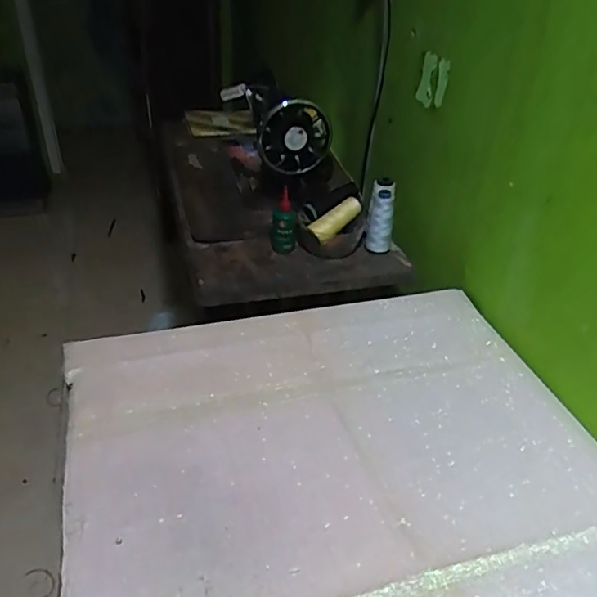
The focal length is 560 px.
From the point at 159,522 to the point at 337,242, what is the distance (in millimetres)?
559

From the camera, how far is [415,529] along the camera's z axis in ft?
1.86

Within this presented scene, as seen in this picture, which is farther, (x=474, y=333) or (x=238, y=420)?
(x=474, y=333)

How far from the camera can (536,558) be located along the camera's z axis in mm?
542

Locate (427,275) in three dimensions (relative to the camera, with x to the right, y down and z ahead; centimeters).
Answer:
(21.8, -3.9, 94.2)

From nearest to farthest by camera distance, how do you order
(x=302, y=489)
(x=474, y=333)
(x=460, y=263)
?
(x=302, y=489), (x=474, y=333), (x=460, y=263)

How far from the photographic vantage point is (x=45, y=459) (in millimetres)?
1429

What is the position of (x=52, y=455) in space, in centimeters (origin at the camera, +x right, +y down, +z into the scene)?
(-63.4, 40.6, 143.5)

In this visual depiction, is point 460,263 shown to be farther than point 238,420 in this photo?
Yes

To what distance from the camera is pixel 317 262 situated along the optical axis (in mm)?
960

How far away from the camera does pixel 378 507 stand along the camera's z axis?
58.9 cm

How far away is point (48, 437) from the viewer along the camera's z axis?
1.49 meters

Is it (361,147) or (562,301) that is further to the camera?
(361,147)

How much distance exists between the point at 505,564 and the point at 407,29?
2.651 ft

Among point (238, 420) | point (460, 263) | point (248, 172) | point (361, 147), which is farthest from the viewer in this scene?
point (248, 172)

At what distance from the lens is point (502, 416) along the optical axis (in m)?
0.69

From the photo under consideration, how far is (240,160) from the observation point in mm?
1233

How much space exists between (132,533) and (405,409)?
13.67 inches

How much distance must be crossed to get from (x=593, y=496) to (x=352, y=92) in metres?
0.89

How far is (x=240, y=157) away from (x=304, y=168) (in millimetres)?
285

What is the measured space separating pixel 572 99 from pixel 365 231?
1.357ft

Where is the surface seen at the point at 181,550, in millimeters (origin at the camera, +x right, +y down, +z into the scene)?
(-113, 244, 538)

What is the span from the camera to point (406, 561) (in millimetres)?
539
